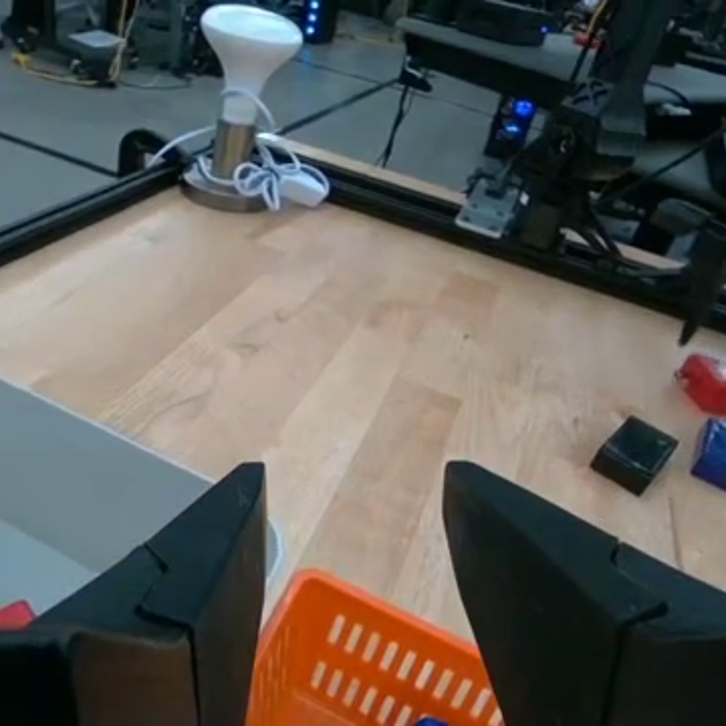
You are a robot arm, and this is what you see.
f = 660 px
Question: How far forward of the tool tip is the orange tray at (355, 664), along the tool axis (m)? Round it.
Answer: 0.09 m.

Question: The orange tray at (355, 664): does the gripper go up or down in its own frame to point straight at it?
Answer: Down.

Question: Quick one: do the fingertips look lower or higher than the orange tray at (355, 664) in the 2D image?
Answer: Higher.

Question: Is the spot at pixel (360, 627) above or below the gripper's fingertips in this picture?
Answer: Below.

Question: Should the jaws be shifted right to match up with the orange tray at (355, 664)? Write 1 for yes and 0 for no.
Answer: 1

